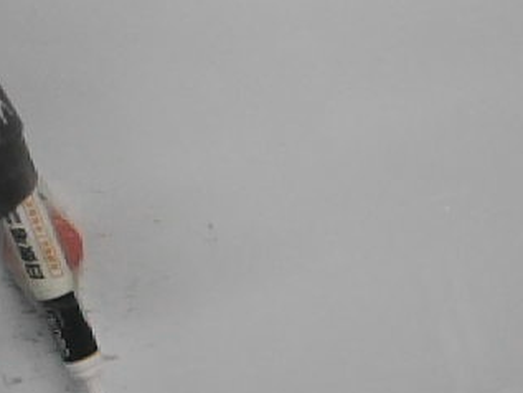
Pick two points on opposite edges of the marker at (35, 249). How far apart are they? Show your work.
True size ≈ 1.7 cm
Endpoints: (14, 258), (59, 240)
Size in pixels = √((59 − 14)² + (258 − 240)²) = 48 px
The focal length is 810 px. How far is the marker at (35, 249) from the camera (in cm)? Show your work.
Distance from the camera = focal length × true size ÷ size in pixels = 810 × 1.7 ÷ 48 = 28.7 cm
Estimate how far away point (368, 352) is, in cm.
37.0
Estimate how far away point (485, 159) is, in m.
0.349
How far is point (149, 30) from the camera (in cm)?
30.2
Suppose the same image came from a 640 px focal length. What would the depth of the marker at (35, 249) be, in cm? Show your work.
Distance from the camera = focal length × true size ÷ size in pixels = 640 × 1.7 ÷ 48 = 22.7 cm
